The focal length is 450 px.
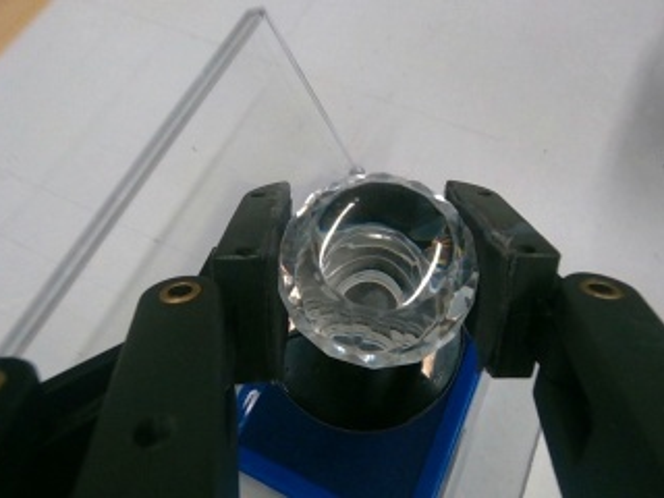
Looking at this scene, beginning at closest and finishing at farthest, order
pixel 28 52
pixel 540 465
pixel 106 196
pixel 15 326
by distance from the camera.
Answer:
1. pixel 540 465
2. pixel 15 326
3. pixel 106 196
4. pixel 28 52

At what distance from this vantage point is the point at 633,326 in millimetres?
66

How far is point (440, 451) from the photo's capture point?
0.164 metres

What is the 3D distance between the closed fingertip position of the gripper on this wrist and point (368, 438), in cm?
9.6

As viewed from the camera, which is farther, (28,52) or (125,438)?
(28,52)

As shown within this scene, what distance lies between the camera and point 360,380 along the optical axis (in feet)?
0.340

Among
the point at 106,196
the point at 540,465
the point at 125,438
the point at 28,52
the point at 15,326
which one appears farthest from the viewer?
the point at 28,52

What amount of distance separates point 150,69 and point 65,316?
144 mm

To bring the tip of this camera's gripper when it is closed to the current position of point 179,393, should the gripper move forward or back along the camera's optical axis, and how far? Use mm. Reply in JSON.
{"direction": "back", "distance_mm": 49}

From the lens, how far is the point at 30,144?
0.805ft

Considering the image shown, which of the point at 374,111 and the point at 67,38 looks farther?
the point at 67,38

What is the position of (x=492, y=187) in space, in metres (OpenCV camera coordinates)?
(0.079, -0.030, 0.218)

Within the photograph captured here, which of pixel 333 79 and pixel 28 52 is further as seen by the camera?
pixel 28 52

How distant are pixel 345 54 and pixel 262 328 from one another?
212 millimetres

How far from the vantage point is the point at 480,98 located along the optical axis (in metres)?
0.238

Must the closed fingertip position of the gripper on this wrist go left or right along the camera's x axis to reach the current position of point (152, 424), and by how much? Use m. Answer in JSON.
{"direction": "left", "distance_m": 0.030}

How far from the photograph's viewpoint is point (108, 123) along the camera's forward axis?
9.73 inches

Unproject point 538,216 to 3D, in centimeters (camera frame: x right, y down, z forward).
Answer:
(9.8, -1.5, 21.1)

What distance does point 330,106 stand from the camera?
242 millimetres

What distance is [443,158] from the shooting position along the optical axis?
22.6 centimetres

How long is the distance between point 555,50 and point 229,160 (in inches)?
7.46

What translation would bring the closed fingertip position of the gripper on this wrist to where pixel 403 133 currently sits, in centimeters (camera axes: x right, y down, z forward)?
(2.9, -5.5, 12.5)

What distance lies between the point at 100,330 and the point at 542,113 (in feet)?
0.793

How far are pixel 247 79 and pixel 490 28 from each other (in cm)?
14.2

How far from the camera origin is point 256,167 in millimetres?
231

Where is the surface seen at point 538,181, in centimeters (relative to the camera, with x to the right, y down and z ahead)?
(10.2, -3.3, 21.8)

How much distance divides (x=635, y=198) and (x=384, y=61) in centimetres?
14.7
